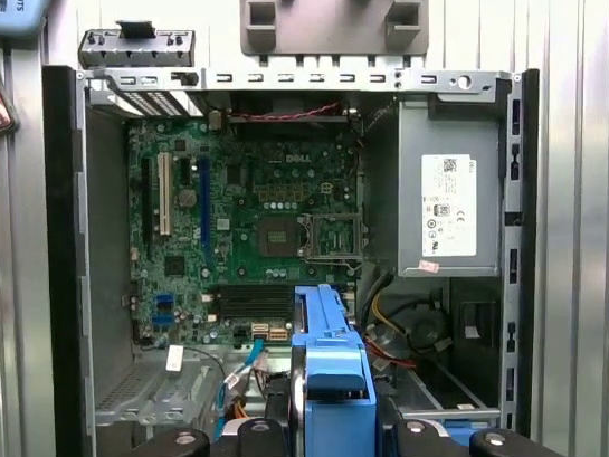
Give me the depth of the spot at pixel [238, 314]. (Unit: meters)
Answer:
0.475
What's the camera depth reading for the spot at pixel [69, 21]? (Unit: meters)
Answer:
0.476
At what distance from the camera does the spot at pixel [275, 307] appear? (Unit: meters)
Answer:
0.477
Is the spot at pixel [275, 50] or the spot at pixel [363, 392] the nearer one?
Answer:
spot at pixel [363, 392]
